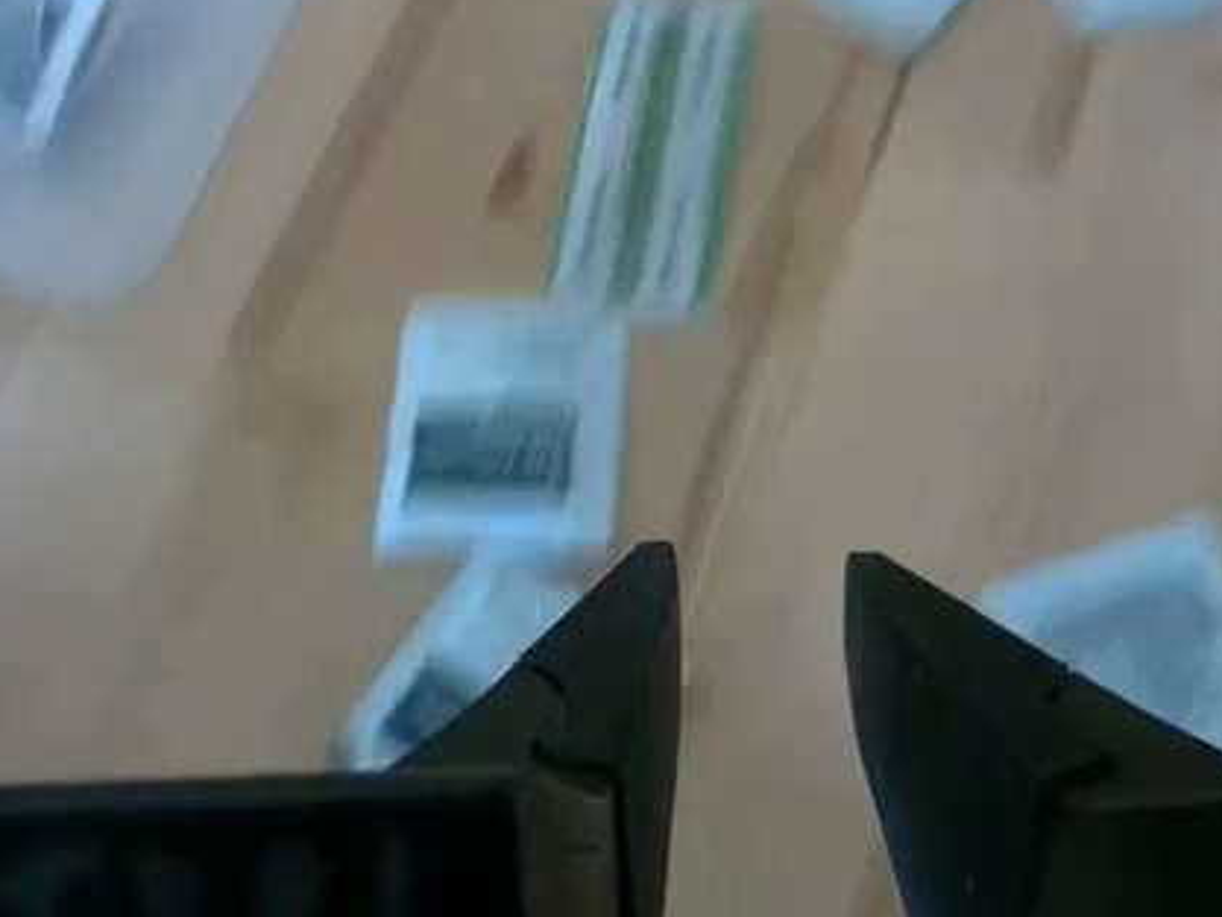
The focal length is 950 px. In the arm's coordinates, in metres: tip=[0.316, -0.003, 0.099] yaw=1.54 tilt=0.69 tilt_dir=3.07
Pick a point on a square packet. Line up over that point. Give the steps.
Square packet: at (505, 437)
Going straight down, the gripper lands at: (722, 668)
Error right in the image ≈ -0.048 m
Error up in the image ≈ 0.051 m
Image right, in the arm's axes = (cos(yaw), sin(yaw)) = (cos(1.54), sin(1.54)) = (0.031, 1.000)
Image up, in the arm's axes = (-sin(yaw), cos(yaw)) = (-1.000, 0.031)
Move = error right × image right + error up × image up = -0.048 × (0.031, 1.000) + 0.051 × (-1.000, 0.031) = (-0.052, -0.046) m
New position = tip + move = (0.316, -0.003) + (-0.052, -0.046) = (0.264, -0.049) m
Distance to move = √((-0.052)² + (-0.046)²) = 0.069 m
Lined up before moving (within 0.02 m)? 0.069 ≥ 0.02, so no
